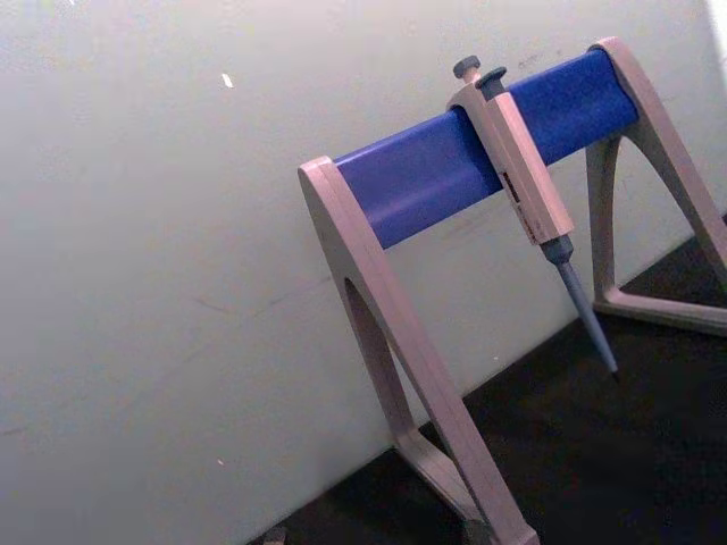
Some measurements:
What distance separates the spot at pixel <231, 44> from the spot at pixel <468, 466> (inches)?
Answer:
14.8 inches
Would the spot at pixel <231, 44> be more than 30 inches from the camera in this shot? (Y/N)
Answer:
N
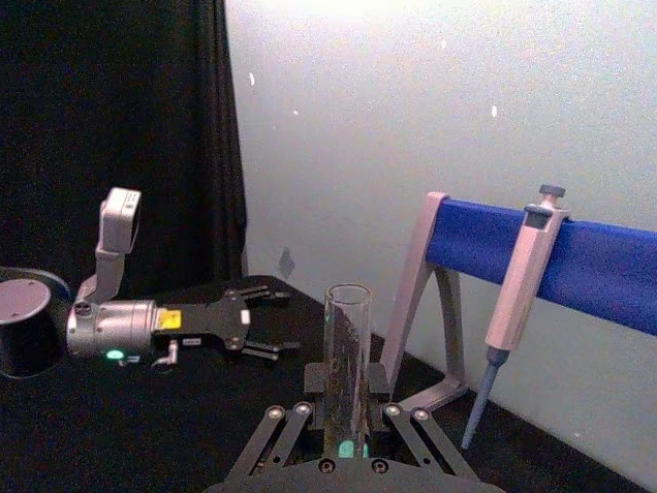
What distance separates the spot at pixel <481, 471> from the spot at pixel <558, 43> (inches)?
Answer:
17.6 inches
Would the spot at pixel <423, 423> be more than 3.6 inches from the camera in this shot? (Y/N)
Answer:
Y
